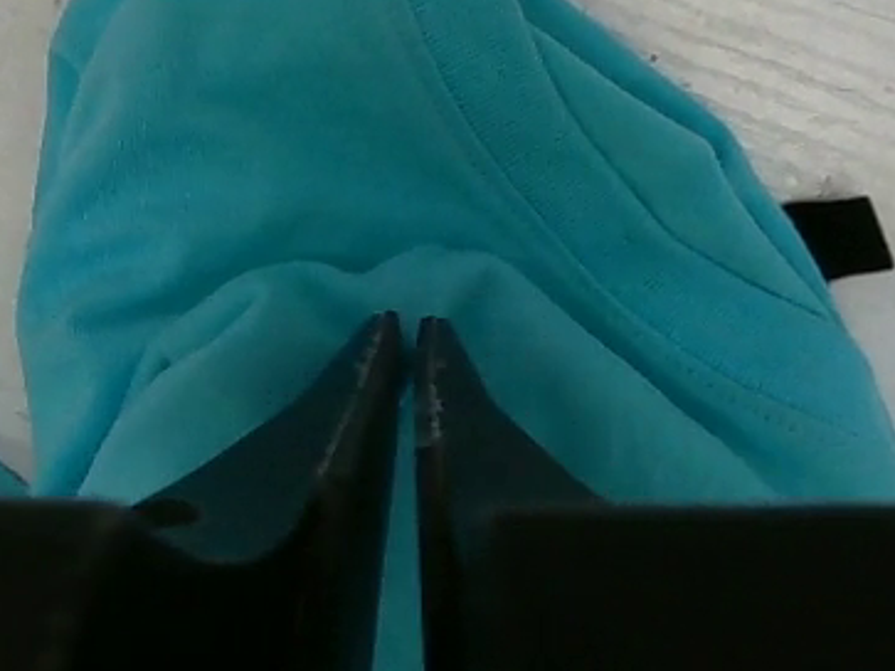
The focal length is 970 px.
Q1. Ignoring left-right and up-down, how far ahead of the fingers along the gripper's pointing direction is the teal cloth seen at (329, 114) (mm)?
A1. 35 millimetres

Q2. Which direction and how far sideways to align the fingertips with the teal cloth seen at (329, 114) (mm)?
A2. 14 millimetres to the left

